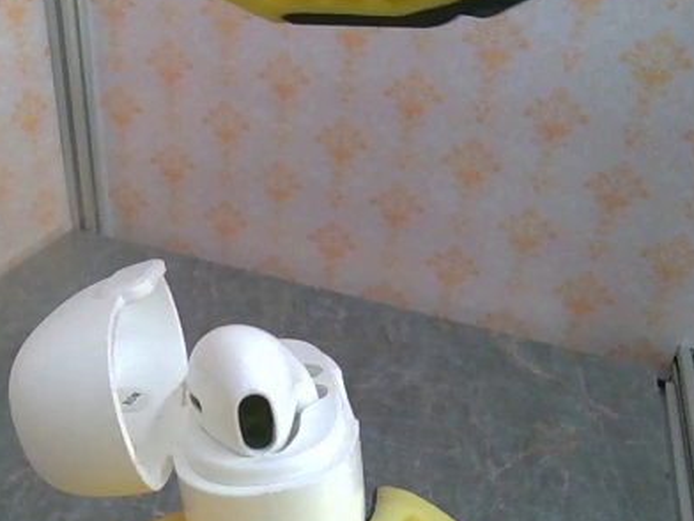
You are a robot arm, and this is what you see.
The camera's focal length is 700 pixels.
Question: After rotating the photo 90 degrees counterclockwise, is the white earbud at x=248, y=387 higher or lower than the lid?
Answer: higher

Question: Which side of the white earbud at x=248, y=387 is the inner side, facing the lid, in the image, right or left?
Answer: left

